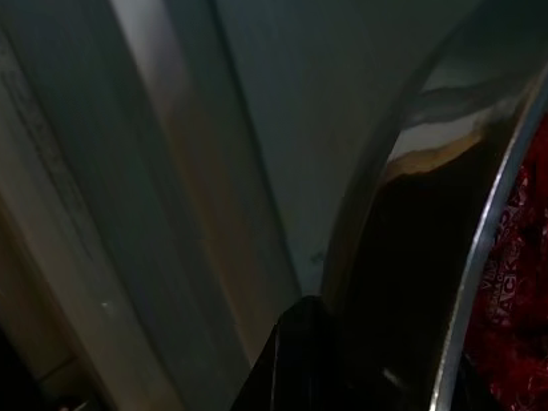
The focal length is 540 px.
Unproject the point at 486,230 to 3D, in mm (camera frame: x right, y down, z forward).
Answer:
(25, 3, 62)

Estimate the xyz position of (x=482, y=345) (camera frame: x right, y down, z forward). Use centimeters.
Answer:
(5.0, 3.4, 12.7)

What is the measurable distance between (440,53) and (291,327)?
0.049 meters

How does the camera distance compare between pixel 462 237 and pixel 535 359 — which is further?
pixel 535 359

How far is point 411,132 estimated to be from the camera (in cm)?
7.7

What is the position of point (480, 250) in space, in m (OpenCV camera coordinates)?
(0.024, 0.005, 0.062)

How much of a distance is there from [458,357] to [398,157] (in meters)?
0.029

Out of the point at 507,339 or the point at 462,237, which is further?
the point at 507,339

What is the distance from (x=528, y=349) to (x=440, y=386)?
79 millimetres

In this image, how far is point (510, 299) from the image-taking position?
12.7cm

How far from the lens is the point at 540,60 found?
6.5cm

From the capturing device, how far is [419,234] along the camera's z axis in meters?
0.068

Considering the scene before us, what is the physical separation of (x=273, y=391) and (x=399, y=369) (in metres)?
0.018

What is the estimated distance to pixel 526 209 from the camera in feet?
0.418

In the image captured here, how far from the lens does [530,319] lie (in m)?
0.129

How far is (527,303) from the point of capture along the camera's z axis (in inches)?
5.03

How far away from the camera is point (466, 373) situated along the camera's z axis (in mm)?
74

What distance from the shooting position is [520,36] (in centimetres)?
7.1

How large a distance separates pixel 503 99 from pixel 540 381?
0.306ft
